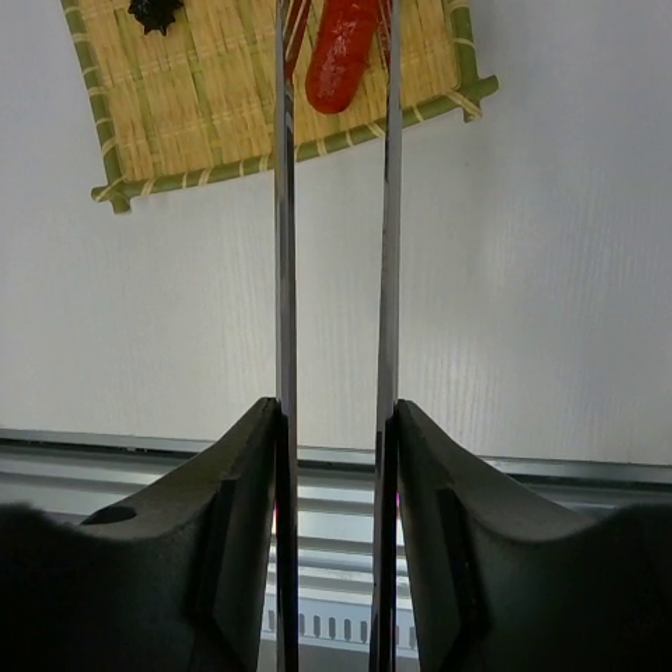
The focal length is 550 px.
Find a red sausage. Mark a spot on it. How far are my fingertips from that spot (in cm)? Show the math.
Where the fingertips would meet: at (336, 413), depth ≈ 14.9 cm
Red sausage: at (347, 27), depth ≈ 25.7 cm
Ahead = object depth − fingertip depth = 25.7 − 14.9 = 10.8 cm
Right of the fingertips ≈ 0.4 cm
Down from the fingertips ≈ -16.8 cm
Straight-line distance = √(ahead² + right² + down²) = √(10.8² + 0.4² + (-16.8)²) = 20.0 cm
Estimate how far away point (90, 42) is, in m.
0.30
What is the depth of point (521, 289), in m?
0.30
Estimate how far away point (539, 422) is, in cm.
32.1
